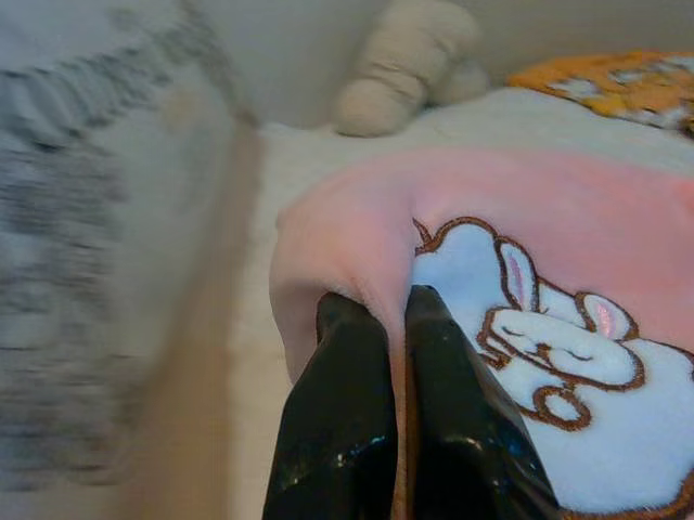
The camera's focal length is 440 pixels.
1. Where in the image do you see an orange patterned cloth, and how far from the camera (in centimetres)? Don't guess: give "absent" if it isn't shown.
(618,75), 111.7 cm
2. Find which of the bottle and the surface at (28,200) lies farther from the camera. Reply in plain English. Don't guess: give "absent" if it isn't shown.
absent
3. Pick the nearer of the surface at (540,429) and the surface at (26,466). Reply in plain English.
The surface at (540,429) is closer to the camera.
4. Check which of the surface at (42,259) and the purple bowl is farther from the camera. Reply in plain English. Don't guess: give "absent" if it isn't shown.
absent
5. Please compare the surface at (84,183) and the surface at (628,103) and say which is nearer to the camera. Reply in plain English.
It's the surface at (84,183).
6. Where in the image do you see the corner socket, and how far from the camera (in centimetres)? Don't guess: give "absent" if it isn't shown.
absent
